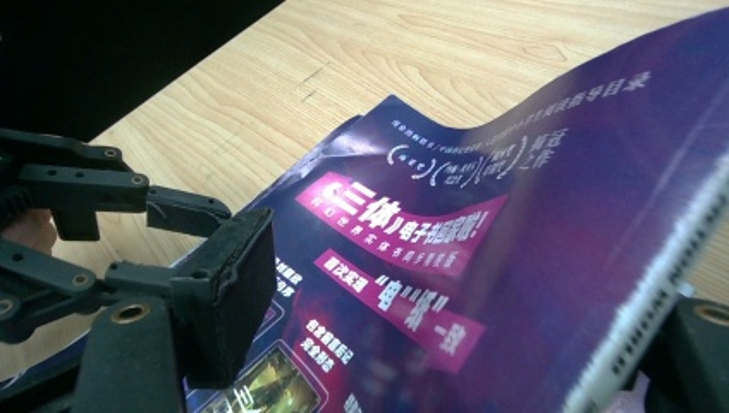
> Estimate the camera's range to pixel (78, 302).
13.8 cm.
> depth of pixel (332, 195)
19.7 cm.
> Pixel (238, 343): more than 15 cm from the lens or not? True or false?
False.
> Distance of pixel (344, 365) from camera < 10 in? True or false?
True.
